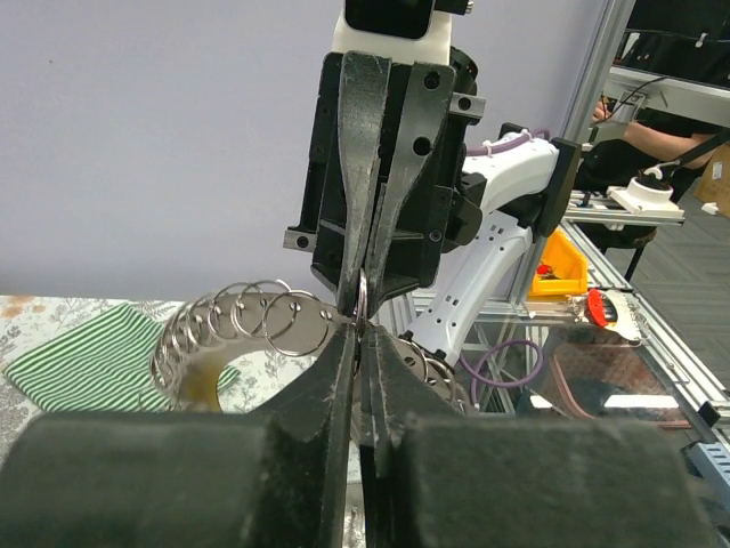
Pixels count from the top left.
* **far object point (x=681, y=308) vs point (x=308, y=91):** point (x=681, y=308)
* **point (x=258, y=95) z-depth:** 26.1 in
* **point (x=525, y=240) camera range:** 20.8 in
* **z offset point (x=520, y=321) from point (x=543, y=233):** 12.3 in
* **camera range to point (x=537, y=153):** 18.0 in
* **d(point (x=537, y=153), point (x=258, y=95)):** 16.7 in
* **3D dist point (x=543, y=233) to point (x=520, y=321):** 13.7 in
